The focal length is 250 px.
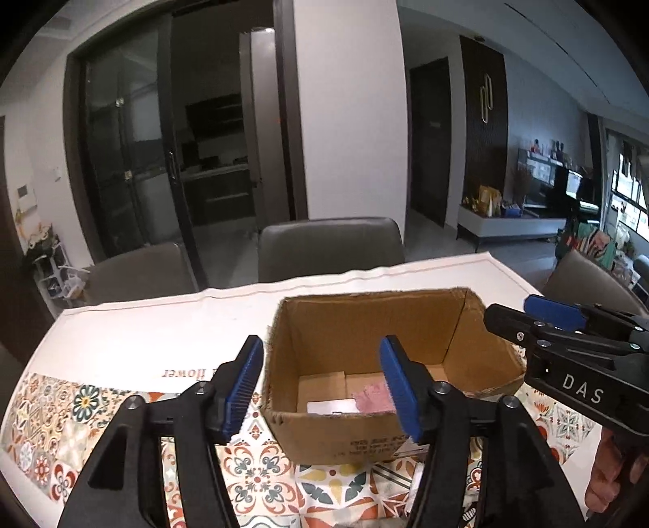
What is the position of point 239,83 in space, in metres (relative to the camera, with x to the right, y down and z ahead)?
(-1.027, -2.400, 2.306)

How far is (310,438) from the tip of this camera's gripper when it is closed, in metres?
0.108

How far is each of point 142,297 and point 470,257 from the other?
92.4 centimetres

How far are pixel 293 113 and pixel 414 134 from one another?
8.313 ft

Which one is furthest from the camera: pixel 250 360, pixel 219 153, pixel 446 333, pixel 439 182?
pixel 219 153

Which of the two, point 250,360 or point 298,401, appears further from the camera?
point 298,401

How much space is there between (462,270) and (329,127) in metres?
0.952

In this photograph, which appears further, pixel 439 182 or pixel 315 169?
pixel 439 182

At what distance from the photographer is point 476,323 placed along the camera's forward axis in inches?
9.61

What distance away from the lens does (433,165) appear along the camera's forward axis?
260.0cm

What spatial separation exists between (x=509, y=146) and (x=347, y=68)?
2.218 meters

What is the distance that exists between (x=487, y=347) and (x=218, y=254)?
7.954 ft

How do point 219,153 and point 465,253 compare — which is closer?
point 465,253

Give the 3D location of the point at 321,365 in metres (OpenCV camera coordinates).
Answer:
(-0.001, 0.123, 0.329)

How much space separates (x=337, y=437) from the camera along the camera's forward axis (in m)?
0.172

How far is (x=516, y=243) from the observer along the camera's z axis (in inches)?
85.75

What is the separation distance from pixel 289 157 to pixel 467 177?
1908 millimetres

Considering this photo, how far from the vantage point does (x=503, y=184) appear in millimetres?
2132

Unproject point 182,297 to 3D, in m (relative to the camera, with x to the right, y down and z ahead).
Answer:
(-0.339, 0.051, 0.541)

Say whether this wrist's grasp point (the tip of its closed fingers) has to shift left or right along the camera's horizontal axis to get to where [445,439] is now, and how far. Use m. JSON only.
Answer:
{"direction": "right", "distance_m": 0.032}

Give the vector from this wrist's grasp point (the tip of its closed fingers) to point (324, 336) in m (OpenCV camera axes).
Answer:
(0.004, 0.038, 0.168)

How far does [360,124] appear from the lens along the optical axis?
43.19 inches

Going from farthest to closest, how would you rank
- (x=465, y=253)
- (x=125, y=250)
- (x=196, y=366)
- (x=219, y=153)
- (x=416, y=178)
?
(x=416, y=178) > (x=219, y=153) > (x=465, y=253) > (x=125, y=250) > (x=196, y=366)

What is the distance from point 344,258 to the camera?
0.610m

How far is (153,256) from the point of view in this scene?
0.550m

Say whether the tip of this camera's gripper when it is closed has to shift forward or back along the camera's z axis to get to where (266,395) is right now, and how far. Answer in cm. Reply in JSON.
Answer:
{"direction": "forward", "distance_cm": 3.8}

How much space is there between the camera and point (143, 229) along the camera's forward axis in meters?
1.287
